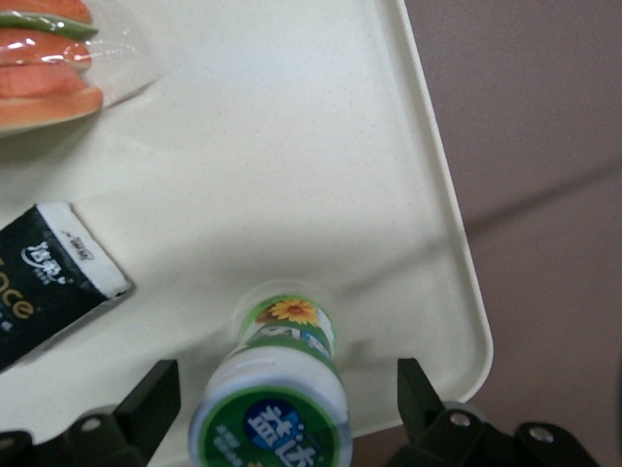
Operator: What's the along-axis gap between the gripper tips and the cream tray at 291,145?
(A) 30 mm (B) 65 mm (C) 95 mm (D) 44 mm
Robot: (D)
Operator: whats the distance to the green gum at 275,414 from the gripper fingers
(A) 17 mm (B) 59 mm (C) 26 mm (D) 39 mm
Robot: (D)
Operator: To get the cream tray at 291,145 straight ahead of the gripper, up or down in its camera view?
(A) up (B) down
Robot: (A)
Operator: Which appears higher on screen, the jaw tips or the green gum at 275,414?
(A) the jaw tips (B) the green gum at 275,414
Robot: (A)
